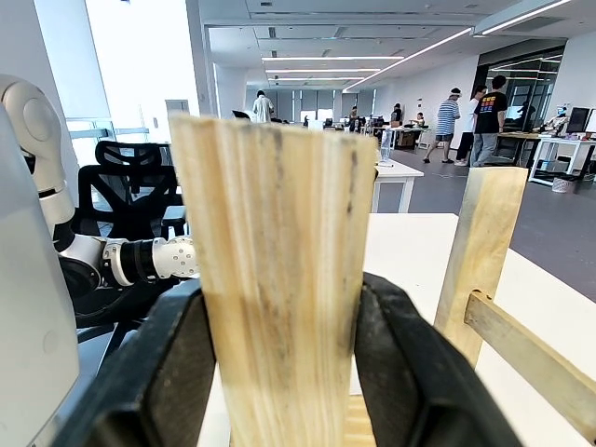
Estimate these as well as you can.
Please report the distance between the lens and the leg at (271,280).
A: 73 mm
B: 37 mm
A

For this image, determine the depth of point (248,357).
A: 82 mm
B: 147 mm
A

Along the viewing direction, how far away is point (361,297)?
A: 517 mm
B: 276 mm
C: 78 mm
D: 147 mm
C

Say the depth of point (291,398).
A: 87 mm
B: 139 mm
A

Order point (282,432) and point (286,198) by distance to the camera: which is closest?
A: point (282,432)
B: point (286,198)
B

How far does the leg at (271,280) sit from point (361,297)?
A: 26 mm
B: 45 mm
A

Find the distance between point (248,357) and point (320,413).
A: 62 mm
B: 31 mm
B

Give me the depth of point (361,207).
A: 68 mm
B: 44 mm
A

